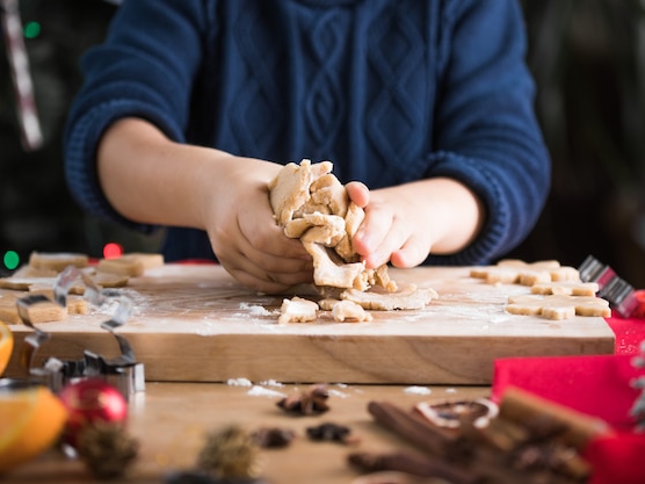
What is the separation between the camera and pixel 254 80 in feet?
5.42

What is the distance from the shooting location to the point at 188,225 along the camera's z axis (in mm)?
1377

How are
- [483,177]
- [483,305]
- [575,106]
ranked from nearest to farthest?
[483,305] < [483,177] < [575,106]

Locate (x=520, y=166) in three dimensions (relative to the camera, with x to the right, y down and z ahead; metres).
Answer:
(0.33, -0.13, 1.53)

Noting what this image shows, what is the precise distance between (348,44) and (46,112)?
4.10 feet

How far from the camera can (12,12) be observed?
2.09 metres

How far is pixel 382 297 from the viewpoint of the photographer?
3.47 feet

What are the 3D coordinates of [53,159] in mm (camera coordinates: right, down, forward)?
(-787, -241, 2678)

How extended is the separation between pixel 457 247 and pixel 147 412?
2.61ft

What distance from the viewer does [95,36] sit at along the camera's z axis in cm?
266

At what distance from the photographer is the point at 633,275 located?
305 cm

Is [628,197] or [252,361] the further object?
[628,197]

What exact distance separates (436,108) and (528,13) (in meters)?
1.15

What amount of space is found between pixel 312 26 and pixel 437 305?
0.72 m

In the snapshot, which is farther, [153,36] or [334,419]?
[153,36]

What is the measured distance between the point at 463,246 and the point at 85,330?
0.74 m

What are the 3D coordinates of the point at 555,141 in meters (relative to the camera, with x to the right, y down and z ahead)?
(0.69, -0.30, 2.71)

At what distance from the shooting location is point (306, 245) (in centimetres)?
104

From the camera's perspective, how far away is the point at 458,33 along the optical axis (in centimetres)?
166

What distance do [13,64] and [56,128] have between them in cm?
77

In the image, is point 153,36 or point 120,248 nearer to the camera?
point 153,36

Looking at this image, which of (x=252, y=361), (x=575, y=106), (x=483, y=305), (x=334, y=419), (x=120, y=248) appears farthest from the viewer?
(x=575, y=106)

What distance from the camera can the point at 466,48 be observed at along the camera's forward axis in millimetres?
1649
